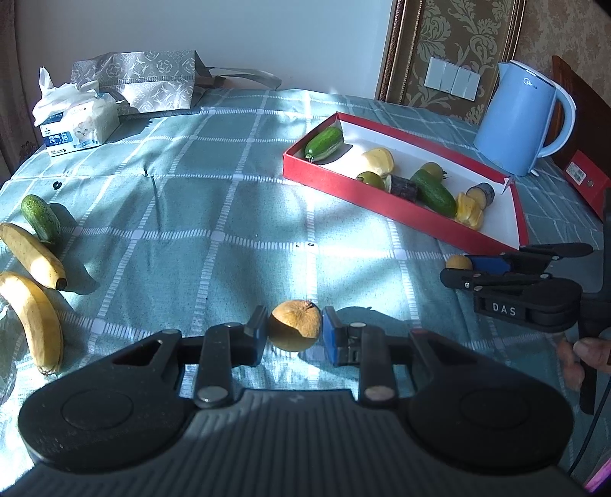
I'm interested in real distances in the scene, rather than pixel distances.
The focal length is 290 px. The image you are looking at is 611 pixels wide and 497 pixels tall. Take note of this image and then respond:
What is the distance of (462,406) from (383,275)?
0.210 meters

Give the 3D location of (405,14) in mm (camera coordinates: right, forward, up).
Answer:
(264, 485, 551)

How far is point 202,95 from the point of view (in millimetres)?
524

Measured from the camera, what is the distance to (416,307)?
0.232 m

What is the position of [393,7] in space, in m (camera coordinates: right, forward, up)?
(0.233, 0.478, 0.561)

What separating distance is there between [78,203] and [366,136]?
43.9 cm

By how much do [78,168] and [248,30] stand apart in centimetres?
53.8

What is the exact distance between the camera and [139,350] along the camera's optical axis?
79mm

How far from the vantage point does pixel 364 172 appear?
0.306 metres

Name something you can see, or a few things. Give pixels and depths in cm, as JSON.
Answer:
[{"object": "brown round fruit", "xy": [294, 325], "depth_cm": 13.6}, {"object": "patterned grey bag", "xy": [138, 80], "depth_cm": 42.1}, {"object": "blue kettle", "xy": [523, 119], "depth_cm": 39.3}, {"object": "tissue pack", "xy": [76, 122], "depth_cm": 33.4}, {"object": "table", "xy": [229, 199], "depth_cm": 30.2}]

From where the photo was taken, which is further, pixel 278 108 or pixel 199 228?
pixel 278 108

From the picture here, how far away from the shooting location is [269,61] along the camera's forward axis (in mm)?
641

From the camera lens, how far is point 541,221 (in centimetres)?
35.3

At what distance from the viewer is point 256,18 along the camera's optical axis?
0.552 meters

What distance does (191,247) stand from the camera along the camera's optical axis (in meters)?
0.249

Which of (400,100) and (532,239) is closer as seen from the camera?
(532,239)

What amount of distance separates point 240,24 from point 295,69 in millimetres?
197

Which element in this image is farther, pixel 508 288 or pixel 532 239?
pixel 532 239
